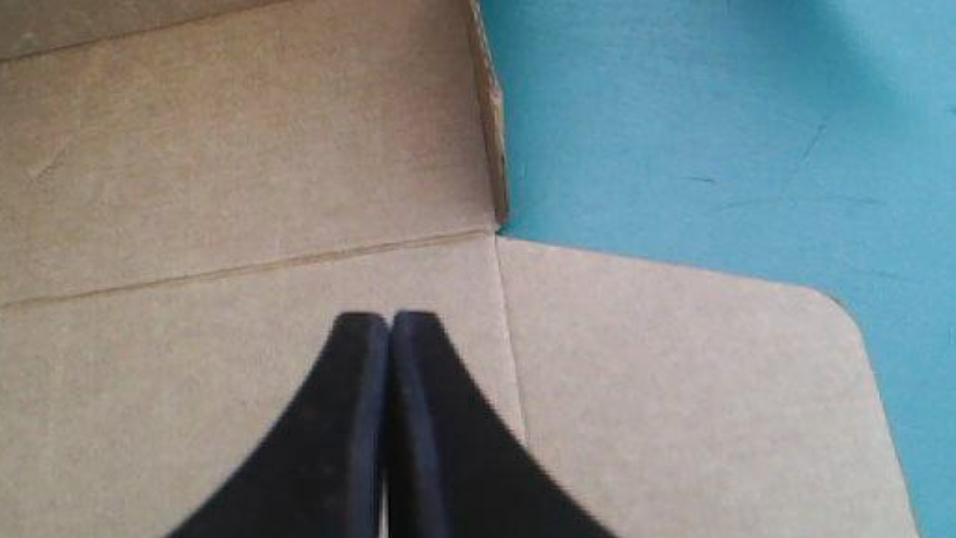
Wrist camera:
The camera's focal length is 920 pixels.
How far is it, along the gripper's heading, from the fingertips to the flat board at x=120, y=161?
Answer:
about 0.209 metres
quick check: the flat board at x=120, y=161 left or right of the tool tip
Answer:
left
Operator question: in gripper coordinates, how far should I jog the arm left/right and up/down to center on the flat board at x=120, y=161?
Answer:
0.096 metres to the left; 0.055 metres down
